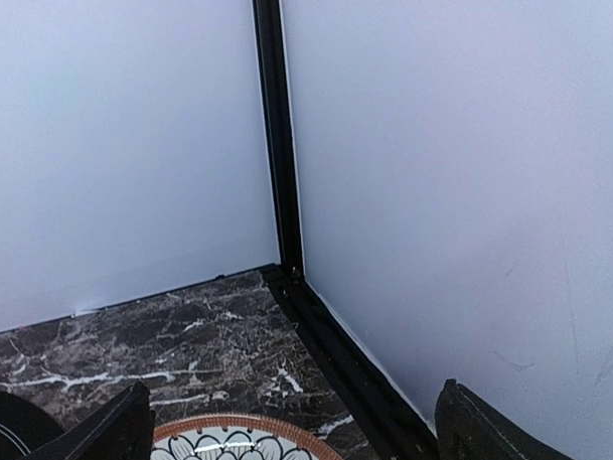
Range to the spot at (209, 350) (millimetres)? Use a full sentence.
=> In this image, the depth of the spot at (209, 350) is roughly 364 mm.
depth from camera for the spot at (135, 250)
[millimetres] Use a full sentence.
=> Relative to the camera, the spot at (135, 250) sits at a depth of 469 mm.
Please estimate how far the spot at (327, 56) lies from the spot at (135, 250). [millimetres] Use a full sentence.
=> A string stretched from the spot at (327, 56) to the spot at (135, 250) would measure 375 mm.
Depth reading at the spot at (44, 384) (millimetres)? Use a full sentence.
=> The camera sees the spot at (44, 384) at a depth of 298 mm.
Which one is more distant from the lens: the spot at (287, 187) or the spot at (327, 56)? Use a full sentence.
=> Looking at the spot at (287, 187) and the spot at (327, 56), the one further back is the spot at (287, 187).
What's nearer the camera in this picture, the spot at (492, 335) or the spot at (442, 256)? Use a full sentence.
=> Looking at the spot at (492, 335) and the spot at (442, 256), what sits nearer the lens is the spot at (492, 335).
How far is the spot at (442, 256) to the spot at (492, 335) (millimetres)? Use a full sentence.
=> Measured point to point, the spot at (442, 256) and the spot at (492, 335) are 72 mm apart.
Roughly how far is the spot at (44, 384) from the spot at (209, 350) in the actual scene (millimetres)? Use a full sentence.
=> The estimated distance from the spot at (209, 350) to the spot at (44, 384) is 216 mm.
